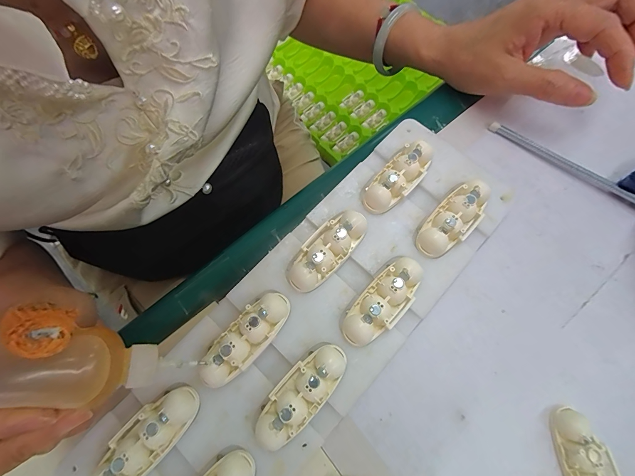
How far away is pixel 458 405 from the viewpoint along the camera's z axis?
20.4 cm

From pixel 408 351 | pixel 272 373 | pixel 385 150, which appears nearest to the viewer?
pixel 272 373

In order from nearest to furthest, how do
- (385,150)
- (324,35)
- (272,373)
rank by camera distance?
(272,373) < (385,150) < (324,35)

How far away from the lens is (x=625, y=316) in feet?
0.73

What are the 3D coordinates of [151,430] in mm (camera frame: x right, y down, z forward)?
(-86, 100, 167)

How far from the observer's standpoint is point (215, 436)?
0.18 metres

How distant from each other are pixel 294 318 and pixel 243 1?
0.23 meters

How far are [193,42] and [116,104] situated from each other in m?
0.07

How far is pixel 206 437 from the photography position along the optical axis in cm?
17.9

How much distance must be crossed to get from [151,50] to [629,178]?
13.56 inches

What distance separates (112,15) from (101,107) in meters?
0.07

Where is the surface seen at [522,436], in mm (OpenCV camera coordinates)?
(124, 121, 201)

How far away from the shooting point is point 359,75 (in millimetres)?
638

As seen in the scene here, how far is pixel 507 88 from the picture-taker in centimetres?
24.1

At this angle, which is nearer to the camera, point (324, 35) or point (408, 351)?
point (408, 351)

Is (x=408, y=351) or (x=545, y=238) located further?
(x=545, y=238)

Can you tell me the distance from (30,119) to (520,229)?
13.00 inches

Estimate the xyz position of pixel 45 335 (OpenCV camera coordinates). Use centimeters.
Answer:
(-10.0, 3.6, 11.7)

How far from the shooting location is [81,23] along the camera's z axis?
17.0cm

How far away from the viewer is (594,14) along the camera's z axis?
206 millimetres

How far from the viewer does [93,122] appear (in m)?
0.21

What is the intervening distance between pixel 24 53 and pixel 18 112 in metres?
0.05

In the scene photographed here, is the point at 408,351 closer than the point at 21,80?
No
